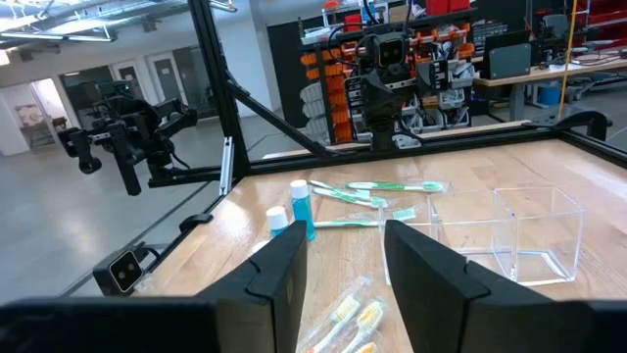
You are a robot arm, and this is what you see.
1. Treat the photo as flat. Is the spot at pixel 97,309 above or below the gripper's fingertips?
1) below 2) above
1
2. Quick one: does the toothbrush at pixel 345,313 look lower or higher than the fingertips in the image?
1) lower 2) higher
1
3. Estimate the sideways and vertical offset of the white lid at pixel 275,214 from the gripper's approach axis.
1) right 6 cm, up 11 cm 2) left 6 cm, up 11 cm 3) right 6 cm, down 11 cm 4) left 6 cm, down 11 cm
4
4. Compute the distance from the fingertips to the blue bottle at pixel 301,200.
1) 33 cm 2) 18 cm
1
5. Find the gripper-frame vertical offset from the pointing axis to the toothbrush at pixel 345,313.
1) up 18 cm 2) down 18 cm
2
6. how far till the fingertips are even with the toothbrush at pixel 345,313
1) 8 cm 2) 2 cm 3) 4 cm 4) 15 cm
4
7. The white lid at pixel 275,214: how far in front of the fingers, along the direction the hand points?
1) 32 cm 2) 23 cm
2
